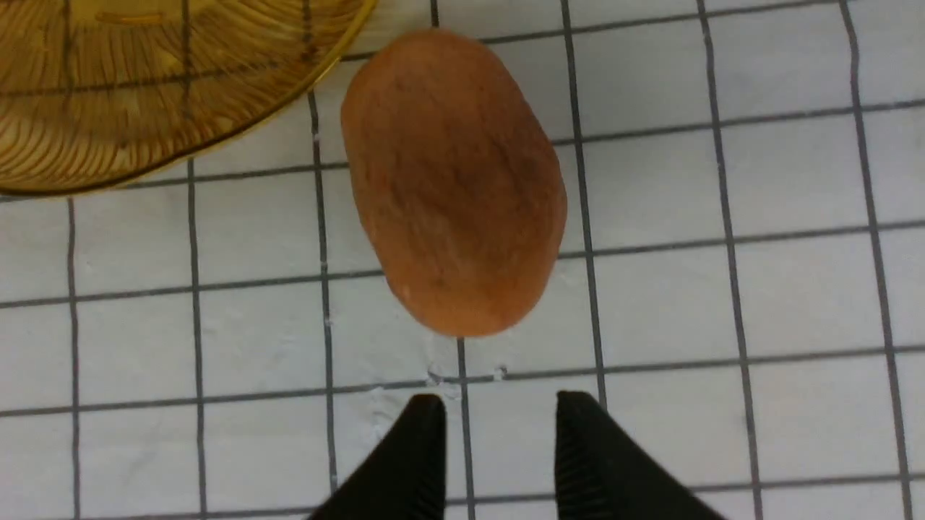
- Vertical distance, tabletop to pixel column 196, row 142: 0.017 m
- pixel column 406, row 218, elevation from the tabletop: 0.053 m
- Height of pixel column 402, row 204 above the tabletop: 0.054 m
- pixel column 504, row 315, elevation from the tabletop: 0.040 m
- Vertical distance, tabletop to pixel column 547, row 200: 0.050 m
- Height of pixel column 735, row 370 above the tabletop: 0.000 m
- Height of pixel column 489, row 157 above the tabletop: 0.059 m
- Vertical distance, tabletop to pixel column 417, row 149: 0.059 m
